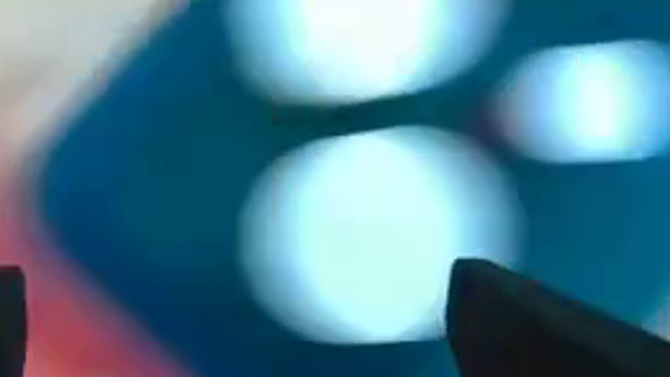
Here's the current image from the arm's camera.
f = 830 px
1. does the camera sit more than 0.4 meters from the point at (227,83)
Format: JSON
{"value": false}
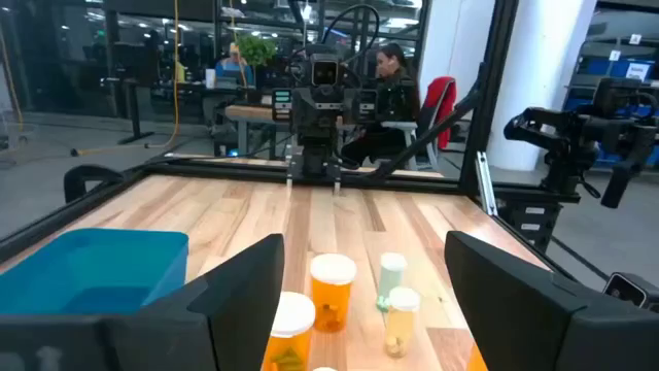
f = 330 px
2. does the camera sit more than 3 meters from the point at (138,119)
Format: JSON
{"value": true}
